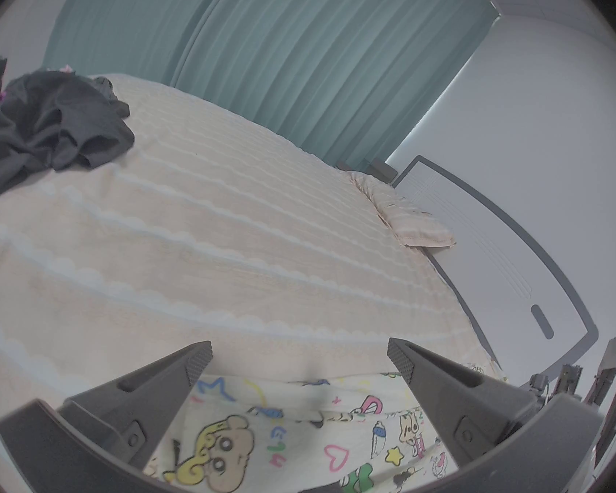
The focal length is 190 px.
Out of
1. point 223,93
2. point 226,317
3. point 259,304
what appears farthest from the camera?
point 223,93

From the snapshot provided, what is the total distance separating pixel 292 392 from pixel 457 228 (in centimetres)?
111.4

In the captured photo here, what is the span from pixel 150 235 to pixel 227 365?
0.14 m

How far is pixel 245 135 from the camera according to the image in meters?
0.62

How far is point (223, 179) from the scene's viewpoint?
305 mm

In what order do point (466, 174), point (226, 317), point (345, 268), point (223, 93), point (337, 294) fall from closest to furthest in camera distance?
point (226, 317), point (337, 294), point (345, 268), point (466, 174), point (223, 93)

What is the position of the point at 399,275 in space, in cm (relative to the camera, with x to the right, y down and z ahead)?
(23.8, 7.4, 46.2)

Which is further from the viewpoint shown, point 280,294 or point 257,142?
point 257,142

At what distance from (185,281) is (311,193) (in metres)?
0.42

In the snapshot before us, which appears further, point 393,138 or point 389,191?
point 393,138

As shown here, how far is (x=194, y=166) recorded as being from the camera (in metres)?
0.28

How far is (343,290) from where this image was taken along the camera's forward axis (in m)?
0.28

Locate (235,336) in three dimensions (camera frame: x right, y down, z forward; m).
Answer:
(-0.059, 0.075, 0.141)

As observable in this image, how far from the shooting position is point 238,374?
0.394 feet

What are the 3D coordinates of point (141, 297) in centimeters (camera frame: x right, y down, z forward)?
(-12.8, 3.9, 11.1)

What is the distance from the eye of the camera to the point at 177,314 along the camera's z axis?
123 millimetres

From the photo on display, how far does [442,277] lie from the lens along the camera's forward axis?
32.97 inches

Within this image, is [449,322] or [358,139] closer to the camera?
[449,322]

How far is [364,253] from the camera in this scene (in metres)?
0.43

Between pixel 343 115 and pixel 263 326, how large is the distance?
153.4 cm

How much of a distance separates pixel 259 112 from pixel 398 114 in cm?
109.8

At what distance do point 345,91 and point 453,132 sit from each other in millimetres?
813

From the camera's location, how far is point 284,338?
16.7 centimetres
